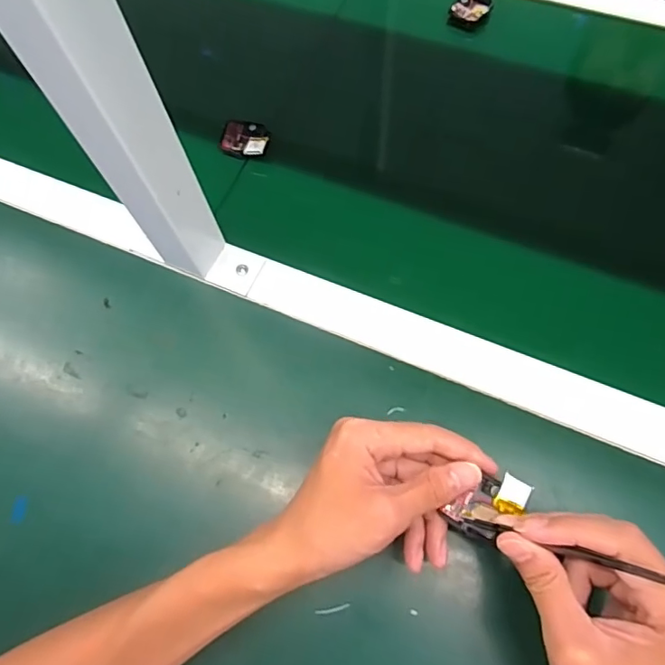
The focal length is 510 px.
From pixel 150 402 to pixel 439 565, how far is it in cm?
23.7

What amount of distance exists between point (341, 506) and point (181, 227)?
0.221 meters

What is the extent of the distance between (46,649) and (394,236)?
1.378 ft

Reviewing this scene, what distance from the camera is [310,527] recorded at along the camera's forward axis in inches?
11.65

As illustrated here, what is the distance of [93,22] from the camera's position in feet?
0.730

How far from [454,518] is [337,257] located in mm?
288

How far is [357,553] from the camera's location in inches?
11.45

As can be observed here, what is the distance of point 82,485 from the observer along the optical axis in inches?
14.65

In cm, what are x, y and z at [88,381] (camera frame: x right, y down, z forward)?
(-19.5, 3.9, 40.5)

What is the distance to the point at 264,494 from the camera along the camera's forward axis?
36.9 centimetres

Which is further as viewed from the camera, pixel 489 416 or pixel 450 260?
pixel 450 260

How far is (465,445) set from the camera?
12.48 inches

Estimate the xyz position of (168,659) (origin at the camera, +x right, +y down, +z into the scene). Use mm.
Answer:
(-95, 189, 304)

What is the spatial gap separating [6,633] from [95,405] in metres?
0.151

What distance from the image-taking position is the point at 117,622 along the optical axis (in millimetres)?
294

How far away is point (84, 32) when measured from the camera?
0.221 metres

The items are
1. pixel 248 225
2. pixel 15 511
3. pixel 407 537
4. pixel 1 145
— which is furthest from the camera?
pixel 1 145

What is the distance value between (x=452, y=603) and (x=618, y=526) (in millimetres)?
128

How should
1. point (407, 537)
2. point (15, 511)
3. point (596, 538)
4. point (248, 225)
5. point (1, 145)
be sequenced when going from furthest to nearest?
point (1, 145), point (248, 225), point (15, 511), point (407, 537), point (596, 538)

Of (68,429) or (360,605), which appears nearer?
(360,605)

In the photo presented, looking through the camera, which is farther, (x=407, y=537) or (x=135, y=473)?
(x=135, y=473)

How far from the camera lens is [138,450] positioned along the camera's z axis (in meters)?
0.381

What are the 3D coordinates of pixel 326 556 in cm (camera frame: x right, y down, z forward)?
(-0.3, 12.5, 29.2)
